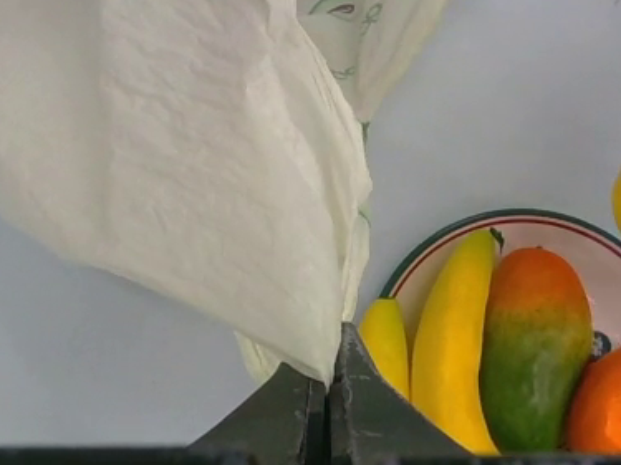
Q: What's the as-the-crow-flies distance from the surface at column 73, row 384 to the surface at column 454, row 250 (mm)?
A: 242
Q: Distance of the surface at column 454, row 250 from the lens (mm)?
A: 361
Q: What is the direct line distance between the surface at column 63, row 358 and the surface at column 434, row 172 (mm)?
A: 262
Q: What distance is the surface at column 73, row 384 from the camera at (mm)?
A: 394
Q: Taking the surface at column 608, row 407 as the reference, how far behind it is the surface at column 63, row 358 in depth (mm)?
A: 76
